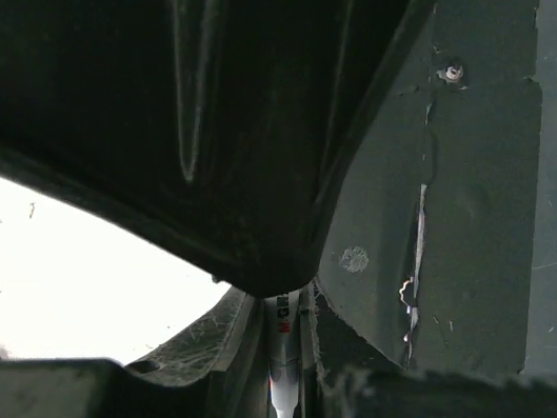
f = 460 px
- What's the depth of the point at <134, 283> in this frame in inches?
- Looks like 11.5 in.
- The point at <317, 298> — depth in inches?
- The camera is 4.5 in from the point at <317, 298>.
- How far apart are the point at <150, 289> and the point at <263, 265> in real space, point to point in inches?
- roughly 8.8 in
